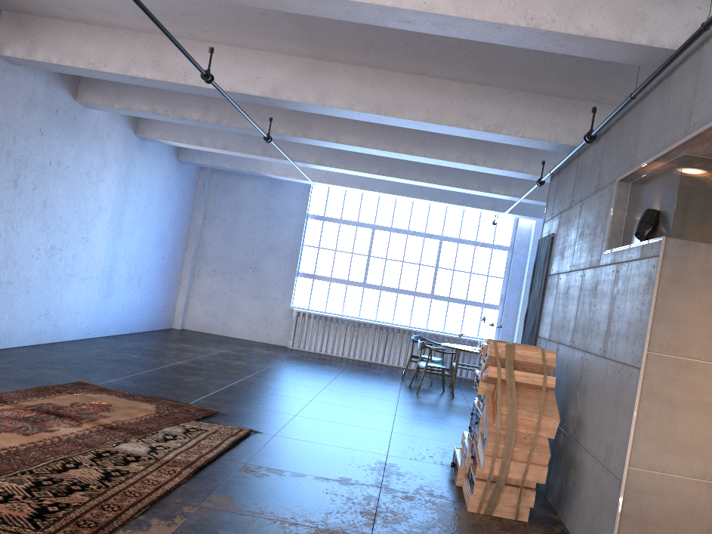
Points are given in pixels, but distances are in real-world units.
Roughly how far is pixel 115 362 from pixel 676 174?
24.6 feet

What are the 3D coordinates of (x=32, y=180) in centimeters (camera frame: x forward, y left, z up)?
(901, 420, 112)

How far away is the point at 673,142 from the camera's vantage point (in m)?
4.05

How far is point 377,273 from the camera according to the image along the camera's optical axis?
14898 mm

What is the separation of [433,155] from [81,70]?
4.46 m

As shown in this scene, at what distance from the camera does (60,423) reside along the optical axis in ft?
18.4

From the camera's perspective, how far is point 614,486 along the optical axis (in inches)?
158

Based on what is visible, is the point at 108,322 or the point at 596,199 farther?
the point at 108,322

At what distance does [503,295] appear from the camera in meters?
14.6

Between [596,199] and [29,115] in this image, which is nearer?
[596,199]

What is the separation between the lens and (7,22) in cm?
791

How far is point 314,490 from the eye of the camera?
4.93 m

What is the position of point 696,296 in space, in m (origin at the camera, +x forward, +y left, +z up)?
(3.90, -2.04, -0.18)

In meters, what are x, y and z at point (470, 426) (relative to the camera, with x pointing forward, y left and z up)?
(6.48, -1.13, -1.57)

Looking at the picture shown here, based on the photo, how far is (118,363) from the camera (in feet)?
30.1

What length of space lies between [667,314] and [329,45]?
459cm

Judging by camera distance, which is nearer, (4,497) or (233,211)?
(4,497)

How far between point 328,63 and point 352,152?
12.5 ft

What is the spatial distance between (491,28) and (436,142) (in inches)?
180

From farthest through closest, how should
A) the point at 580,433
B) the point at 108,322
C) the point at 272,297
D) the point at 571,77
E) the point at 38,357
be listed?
1. the point at 272,297
2. the point at 108,322
3. the point at 38,357
4. the point at 571,77
5. the point at 580,433

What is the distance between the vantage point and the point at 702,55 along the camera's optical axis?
3.82 meters

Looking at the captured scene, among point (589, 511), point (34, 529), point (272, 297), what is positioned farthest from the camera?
point (272, 297)

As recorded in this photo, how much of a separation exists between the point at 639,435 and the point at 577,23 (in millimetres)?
2736
